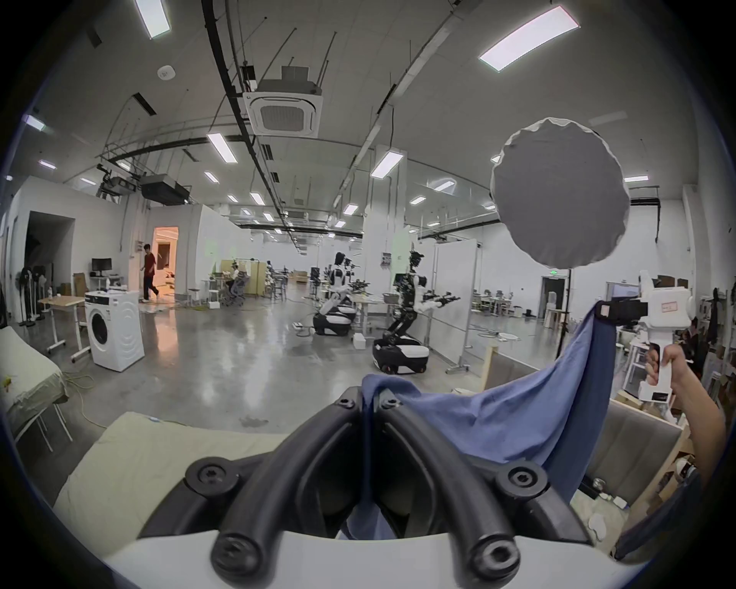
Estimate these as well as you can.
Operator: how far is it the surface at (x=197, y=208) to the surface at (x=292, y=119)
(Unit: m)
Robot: 4.917m
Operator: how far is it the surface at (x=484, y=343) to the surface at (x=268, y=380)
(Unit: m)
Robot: 4.190m
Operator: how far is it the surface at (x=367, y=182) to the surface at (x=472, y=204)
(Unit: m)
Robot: 4.267m
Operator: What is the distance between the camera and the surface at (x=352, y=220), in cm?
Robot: 752.2cm
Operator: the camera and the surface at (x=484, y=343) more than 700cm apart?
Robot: no
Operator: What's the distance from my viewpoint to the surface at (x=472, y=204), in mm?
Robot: 7479mm
